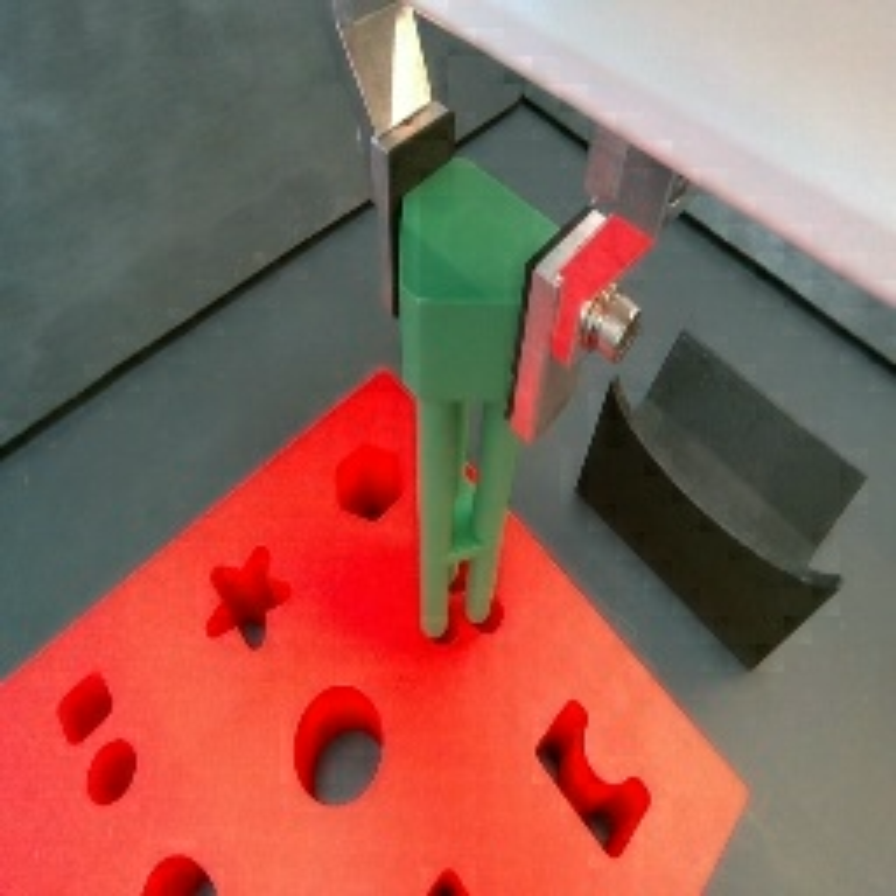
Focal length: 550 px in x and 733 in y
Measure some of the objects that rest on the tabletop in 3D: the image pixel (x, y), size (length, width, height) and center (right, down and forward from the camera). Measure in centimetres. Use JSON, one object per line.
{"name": "black curved block", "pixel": [719, 491], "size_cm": [11.6, 10.7, 6.4], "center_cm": [15.5, 0.9, 31.0]}

